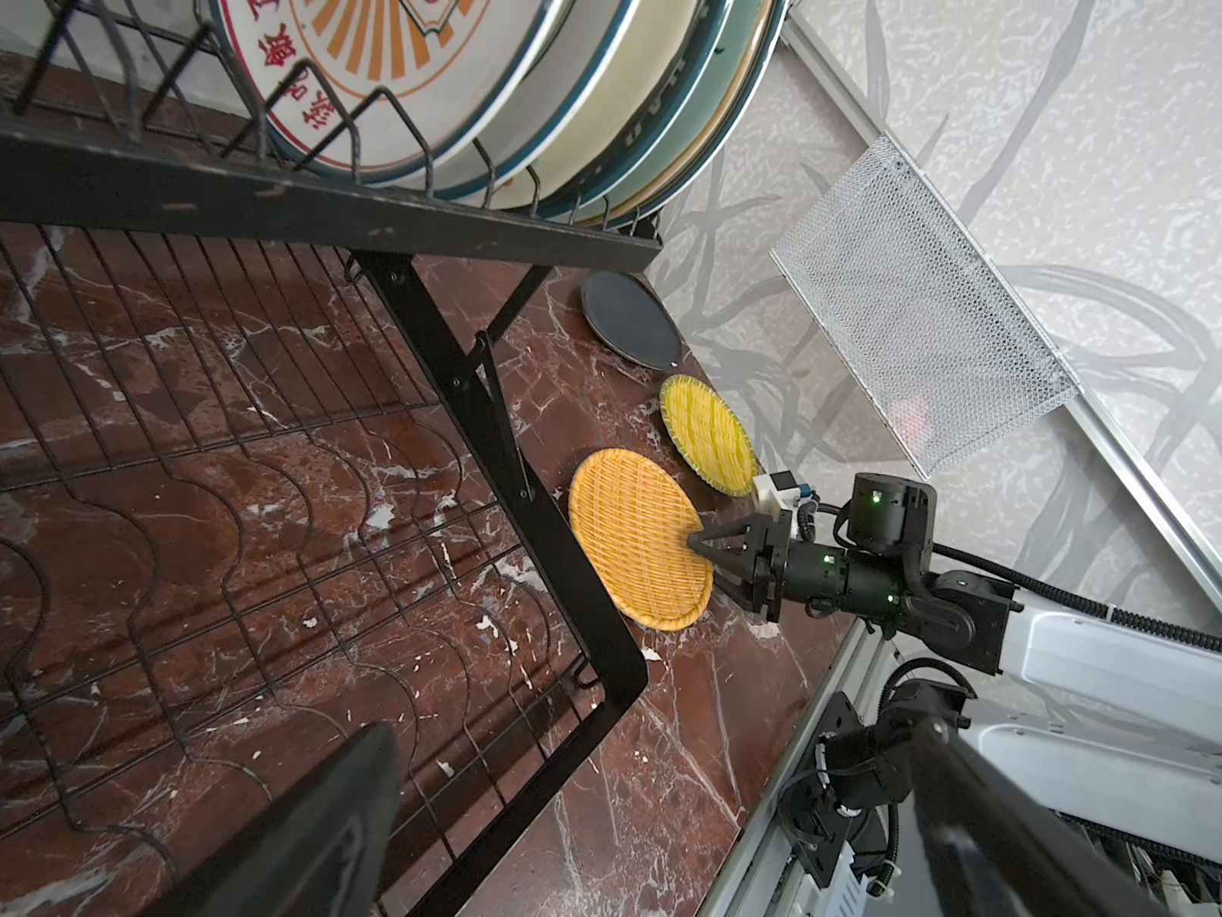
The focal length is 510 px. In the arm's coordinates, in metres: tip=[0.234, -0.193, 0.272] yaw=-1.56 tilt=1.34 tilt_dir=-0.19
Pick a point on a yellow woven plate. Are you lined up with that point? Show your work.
Yellow woven plate: at (634, 517)
Where the gripper would land, going straight down: (278, 903)
Offset right in the image ≈ 0.184 m
Offset up in the image ≈ 0.298 m
Image right, in the arm's axes = (cos(yaw), sin(yaw)) = (cos(-1.56), sin(-1.56)) = (0.011, -1.000)
Image up, in the arm's axes = (-sin(yaw), cos(yaw)) = (1.000, 0.011)
Move = offset right * image right + offset up * image up = 0.184 * (0.011, -1.000) + 0.298 * (1.000, 0.011) = (0.300, -0.181) m
Target = tip + move = (0.234, -0.193) + (0.300, -0.181) = (0.534, -0.374) m
Length of the move = sqrt(0.300^2 + (-0.181)^2) = 0.350 m
Lined up (within 0.02 m)? 0.350 >= 0.02, so no
